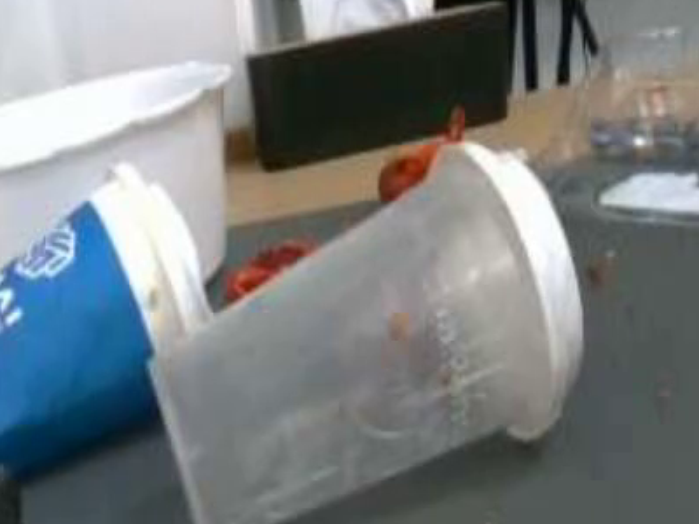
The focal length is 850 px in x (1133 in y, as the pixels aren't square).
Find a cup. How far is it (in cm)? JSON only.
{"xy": [422, 336], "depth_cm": 29.1}
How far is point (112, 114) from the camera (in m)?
0.629
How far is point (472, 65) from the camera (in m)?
0.749
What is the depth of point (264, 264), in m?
0.488
